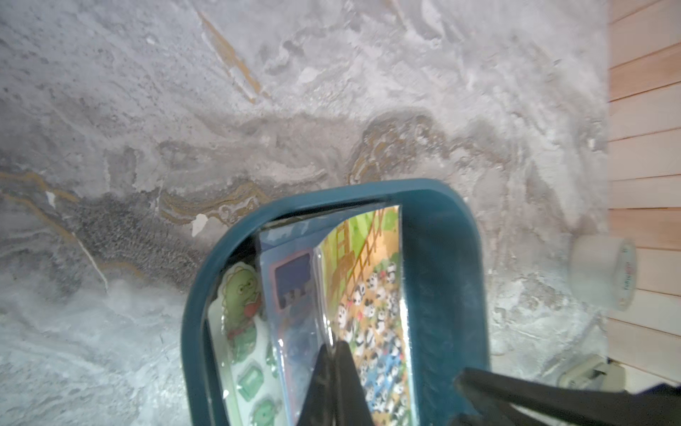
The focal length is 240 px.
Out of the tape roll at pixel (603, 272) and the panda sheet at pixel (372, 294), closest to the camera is the panda sheet.
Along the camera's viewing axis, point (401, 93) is 19.9 cm out.
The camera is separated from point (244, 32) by 14.5 cm.
